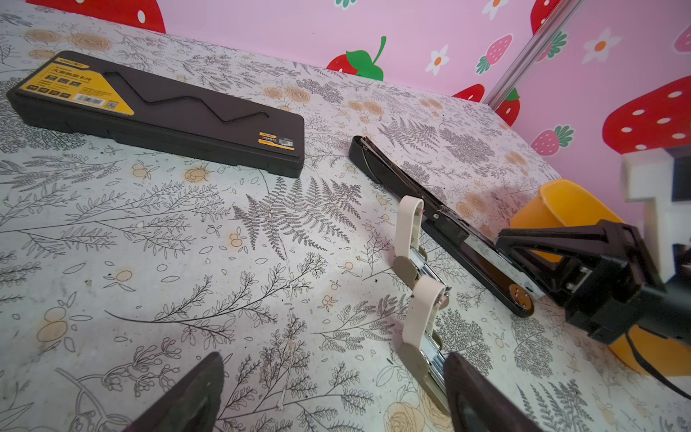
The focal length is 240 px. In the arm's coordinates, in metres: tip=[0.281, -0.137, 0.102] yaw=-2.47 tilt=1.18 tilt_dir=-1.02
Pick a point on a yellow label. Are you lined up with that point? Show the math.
Yellow label: at (63, 60)
Going straight down, the gripper lands at: (293, 399)
Gap right in the image ≈ -0.256 m
Gap up in the image ≈ 0.245 m
Image right, in the arm's axes = (cos(yaw), sin(yaw)) = (cos(-2.47), sin(-2.47)) = (-0.783, -0.622)
Image up, in the arm's axes = (-sin(yaw), cos(yaw)) = (0.622, -0.783)
Move = gap right · image right + gap up · image up = -0.256 · (-0.783, -0.622) + 0.245 · (0.622, -0.783) = (0.353, -0.033) m
Goal = tip + move = (0.281, -0.137) + (0.353, -0.033) = (0.634, -0.170) m
Distance to move = √(0.353² + (-0.033)²) = 0.355 m
Lined up (within 0.02 m)? 0.355 ≥ 0.02, so no
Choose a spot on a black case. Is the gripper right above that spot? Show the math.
Black case: at (195, 122)
Going straight down, the gripper lands at: (293, 399)
Gap right in the image ≈ -0.128 m
Gap up in the image ≈ 0.213 m
Image right, in the arm's axes = (cos(yaw), sin(yaw)) = (cos(-2.47), sin(-2.47)) = (-0.783, -0.622)
Image up, in the arm's axes = (-sin(yaw), cos(yaw)) = (0.622, -0.783)
Move = gap right · image right + gap up · image up = -0.128 · (-0.783, -0.622) + 0.213 · (0.622, -0.783) = (0.233, -0.087) m
Goal = tip + move = (0.281, -0.137) + (0.233, -0.087) = (0.514, -0.224) m
Distance to move = √(0.233² + (-0.087)²) = 0.249 m
Lined up (within 0.02 m)? 0.249 ≥ 0.02, so no
